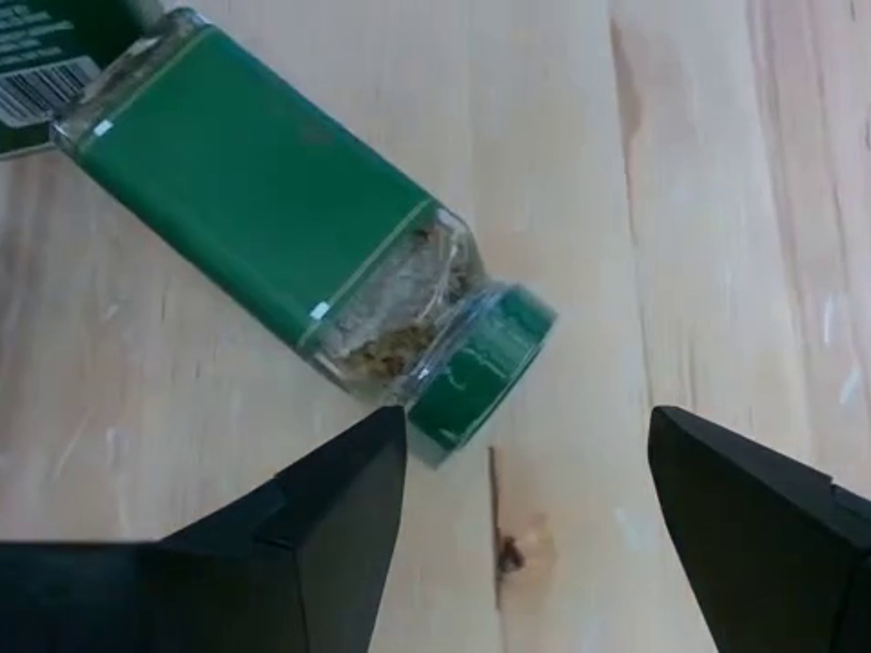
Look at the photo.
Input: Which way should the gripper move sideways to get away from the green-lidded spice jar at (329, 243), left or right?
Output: right
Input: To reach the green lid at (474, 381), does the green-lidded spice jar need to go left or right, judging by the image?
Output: right
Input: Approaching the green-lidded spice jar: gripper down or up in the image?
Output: up
